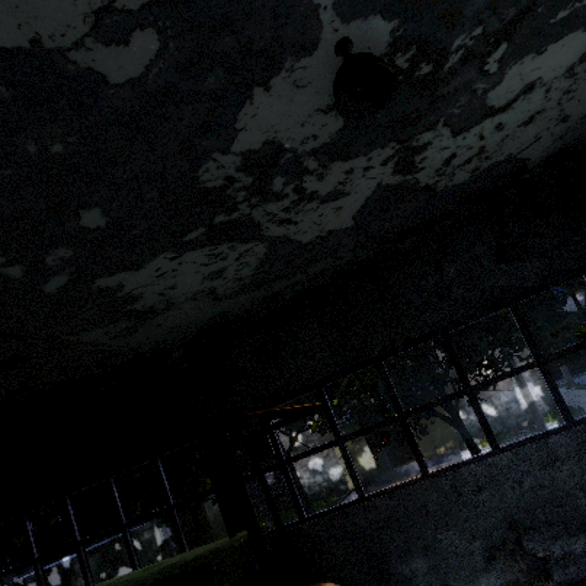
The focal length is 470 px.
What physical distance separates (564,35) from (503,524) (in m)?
7.15

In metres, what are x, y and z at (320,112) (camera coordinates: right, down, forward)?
(0.28, -1.70, 4.74)

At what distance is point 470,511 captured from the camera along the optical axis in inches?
304

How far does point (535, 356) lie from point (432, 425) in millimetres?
23028

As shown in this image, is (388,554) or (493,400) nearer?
(388,554)

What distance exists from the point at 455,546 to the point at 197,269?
6.49 meters

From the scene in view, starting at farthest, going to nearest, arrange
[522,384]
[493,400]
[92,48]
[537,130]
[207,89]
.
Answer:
[493,400] > [522,384] > [537,130] > [207,89] > [92,48]

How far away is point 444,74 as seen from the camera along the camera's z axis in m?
4.90

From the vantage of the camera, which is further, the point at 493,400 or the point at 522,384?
the point at 493,400

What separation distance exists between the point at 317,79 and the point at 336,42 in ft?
1.20

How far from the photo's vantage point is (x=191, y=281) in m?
7.18

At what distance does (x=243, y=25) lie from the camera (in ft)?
11.8

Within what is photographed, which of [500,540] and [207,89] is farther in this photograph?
[500,540]

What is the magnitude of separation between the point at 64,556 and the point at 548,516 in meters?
19.9

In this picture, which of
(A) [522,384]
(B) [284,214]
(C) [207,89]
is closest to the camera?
(C) [207,89]

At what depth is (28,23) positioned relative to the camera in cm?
306

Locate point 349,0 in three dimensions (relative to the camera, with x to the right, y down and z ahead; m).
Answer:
(0.43, -2.12, 3.72)

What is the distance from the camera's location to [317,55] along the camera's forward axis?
4.09m

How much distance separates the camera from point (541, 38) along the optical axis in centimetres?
494

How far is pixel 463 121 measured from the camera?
19.2 ft

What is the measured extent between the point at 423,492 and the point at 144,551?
15.1 m

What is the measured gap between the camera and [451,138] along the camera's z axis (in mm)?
6127

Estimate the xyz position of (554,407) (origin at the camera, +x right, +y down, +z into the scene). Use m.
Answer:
(16.03, 7.09, 27.00)
